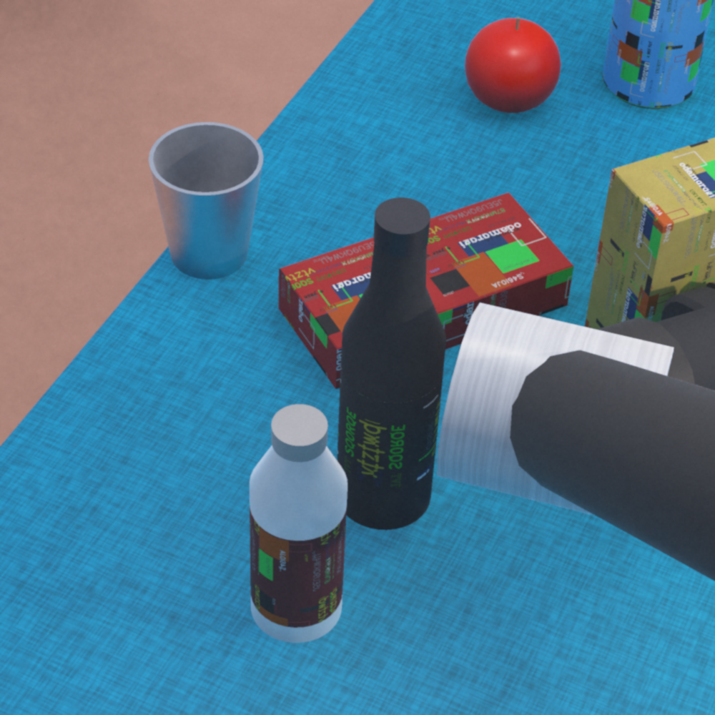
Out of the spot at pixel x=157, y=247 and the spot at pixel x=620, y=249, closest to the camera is the spot at pixel x=620, y=249.
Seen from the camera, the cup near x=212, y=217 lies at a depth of four feet.
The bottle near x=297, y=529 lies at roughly three feet from the camera.
